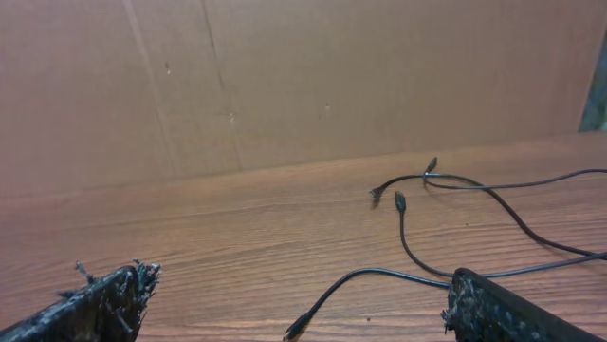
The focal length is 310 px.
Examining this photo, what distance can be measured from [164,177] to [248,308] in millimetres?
453

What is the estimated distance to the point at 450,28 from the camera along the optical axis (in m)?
0.53

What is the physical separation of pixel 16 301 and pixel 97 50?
0.44 meters

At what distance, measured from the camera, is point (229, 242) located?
434 mm

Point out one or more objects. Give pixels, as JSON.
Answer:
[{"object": "thin black cables", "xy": [398, 201]}]

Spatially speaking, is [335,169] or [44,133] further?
[44,133]

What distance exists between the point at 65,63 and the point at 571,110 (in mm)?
971

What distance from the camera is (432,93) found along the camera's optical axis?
57.4 cm

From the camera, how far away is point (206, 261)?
0.41 metres

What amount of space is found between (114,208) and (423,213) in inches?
21.81

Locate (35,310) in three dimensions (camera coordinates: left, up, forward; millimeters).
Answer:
(322, -170, 371)

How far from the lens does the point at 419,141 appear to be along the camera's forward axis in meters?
0.61

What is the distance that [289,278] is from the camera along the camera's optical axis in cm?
35.4

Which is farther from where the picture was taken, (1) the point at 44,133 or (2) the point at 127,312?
(1) the point at 44,133

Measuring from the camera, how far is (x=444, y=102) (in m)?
0.58

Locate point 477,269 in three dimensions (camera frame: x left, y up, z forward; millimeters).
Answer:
(-187, -106, 324)

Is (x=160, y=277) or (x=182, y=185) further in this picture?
(x=182, y=185)

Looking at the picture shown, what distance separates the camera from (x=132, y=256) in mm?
439
